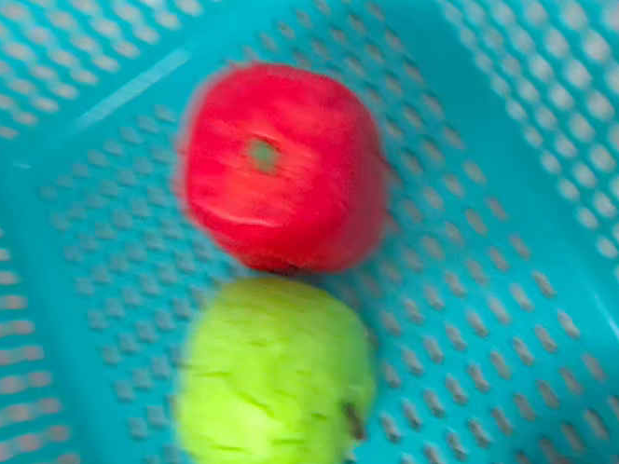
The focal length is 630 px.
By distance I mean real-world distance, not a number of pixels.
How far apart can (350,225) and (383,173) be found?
1.03 inches

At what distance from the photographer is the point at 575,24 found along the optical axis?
0.159 m

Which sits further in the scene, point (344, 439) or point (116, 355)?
point (116, 355)

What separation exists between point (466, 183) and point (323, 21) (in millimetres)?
88

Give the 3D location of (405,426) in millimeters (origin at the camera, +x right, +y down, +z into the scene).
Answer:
(34, 64, 226)

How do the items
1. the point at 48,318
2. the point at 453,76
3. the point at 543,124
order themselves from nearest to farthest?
the point at 543,124 < the point at 453,76 < the point at 48,318

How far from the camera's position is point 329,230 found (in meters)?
0.194

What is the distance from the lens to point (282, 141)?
18.7cm

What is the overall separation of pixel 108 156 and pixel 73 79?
0.034 m

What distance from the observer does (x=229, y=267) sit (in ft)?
0.826

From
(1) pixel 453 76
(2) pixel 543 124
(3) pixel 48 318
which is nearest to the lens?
(2) pixel 543 124

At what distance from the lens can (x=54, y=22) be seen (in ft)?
0.806

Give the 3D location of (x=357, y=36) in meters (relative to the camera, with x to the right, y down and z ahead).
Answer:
(0.020, -0.075, 0.253)

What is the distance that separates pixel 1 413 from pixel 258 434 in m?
0.111

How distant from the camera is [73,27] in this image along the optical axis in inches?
9.85

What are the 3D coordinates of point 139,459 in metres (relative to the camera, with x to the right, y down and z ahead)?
(-0.066, 0.082, 0.249)

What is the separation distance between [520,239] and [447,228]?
0.086 ft

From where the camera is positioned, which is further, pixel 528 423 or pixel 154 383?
pixel 154 383

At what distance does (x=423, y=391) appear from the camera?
227 mm

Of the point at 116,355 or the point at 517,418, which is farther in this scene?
the point at 116,355

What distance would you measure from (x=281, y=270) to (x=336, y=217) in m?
0.032

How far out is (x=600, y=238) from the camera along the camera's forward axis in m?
0.200

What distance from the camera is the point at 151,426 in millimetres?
251
